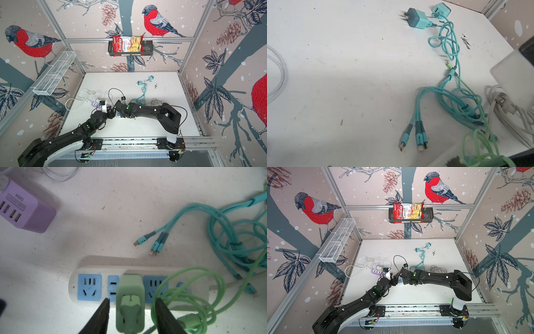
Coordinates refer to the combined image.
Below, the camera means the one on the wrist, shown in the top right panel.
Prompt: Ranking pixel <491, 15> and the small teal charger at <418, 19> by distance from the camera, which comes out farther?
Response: Pixel <491, 15>.

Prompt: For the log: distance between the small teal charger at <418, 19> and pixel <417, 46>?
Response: ~6.9 cm.

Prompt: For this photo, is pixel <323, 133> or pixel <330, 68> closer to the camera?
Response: Pixel <323, 133>.

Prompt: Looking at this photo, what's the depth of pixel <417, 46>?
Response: ~39.3 cm.

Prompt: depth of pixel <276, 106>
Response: ~18.6 cm.

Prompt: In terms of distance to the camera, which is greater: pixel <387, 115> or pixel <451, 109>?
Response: Pixel <451, 109>.

